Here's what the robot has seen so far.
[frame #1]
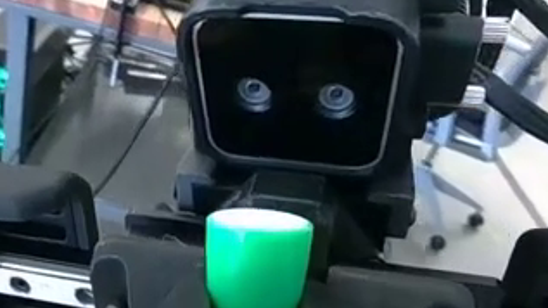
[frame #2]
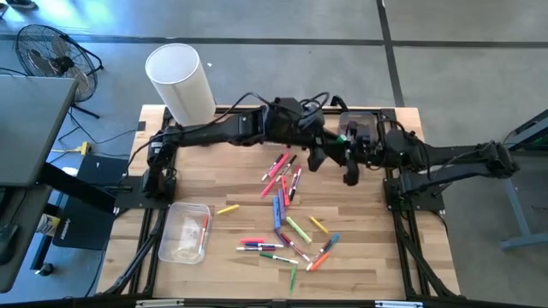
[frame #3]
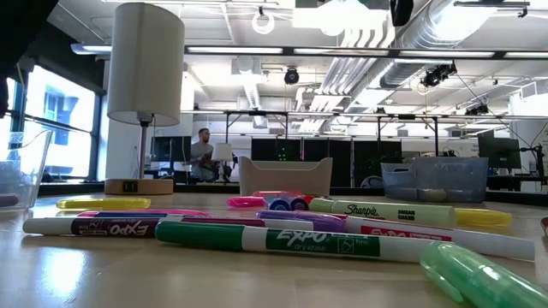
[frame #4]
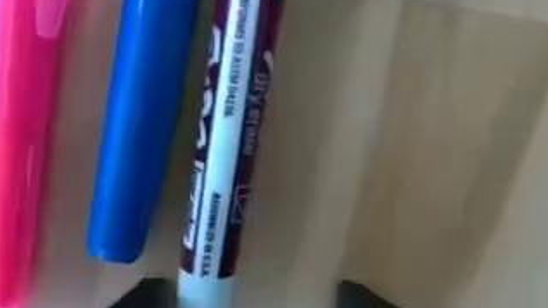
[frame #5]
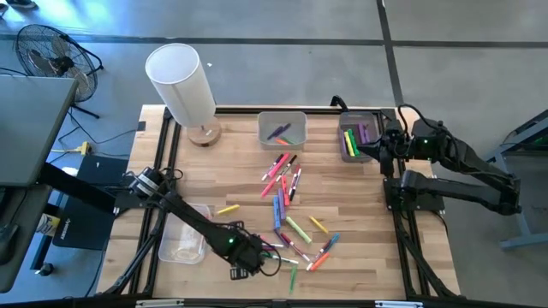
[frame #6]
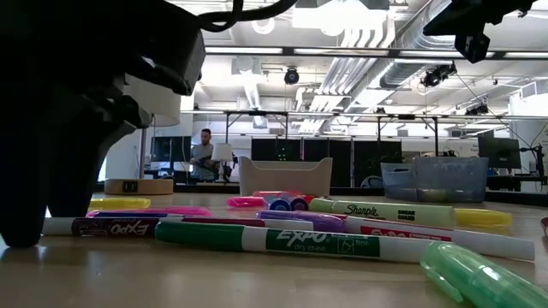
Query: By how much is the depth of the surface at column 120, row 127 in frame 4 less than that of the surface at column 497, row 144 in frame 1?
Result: 233.8cm
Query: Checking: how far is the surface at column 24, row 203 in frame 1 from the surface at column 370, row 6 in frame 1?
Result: ~9.7cm
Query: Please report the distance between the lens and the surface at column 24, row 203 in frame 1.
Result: ~14.1cm
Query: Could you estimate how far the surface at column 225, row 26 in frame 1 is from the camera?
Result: ~12.1cm
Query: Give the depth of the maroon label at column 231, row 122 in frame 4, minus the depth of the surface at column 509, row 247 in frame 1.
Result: -256.5cm
